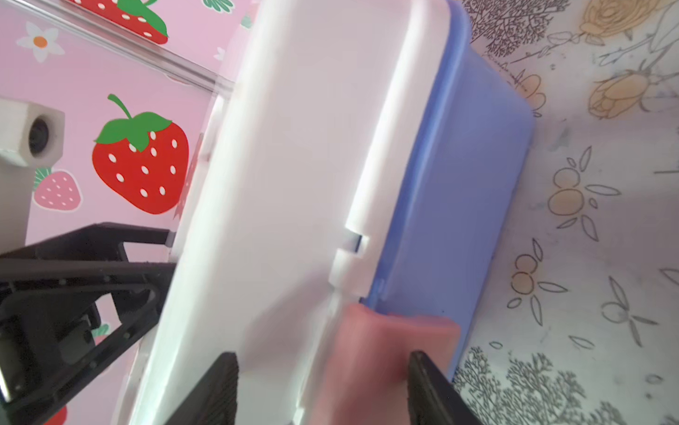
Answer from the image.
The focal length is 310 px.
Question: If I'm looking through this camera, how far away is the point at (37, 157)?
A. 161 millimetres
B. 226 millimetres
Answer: A

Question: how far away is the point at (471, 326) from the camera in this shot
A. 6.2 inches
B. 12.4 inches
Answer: A

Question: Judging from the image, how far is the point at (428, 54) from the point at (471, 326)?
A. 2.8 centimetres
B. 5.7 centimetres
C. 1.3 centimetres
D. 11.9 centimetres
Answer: D

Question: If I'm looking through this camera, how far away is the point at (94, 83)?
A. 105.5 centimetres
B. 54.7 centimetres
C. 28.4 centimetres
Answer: B

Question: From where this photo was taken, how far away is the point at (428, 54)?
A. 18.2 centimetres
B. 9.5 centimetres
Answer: B

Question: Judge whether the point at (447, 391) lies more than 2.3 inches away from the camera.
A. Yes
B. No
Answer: A

